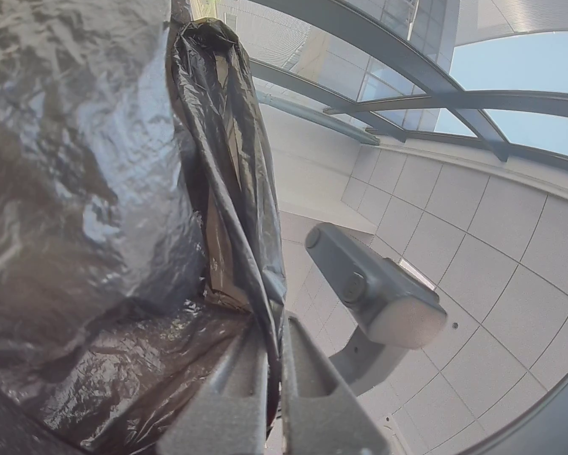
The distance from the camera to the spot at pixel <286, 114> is 3.00 m.
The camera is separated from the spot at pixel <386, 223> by 2.75 m.
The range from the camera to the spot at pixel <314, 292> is 4.04 m.
